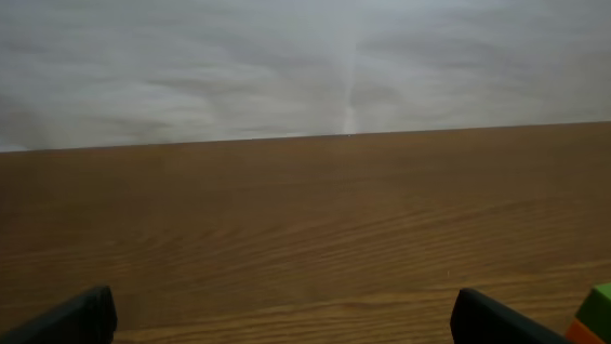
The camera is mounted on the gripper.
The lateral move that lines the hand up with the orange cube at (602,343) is 19.2 cm right.
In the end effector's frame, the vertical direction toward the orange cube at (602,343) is down.
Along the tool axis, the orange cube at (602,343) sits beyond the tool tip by 7.9 cm.
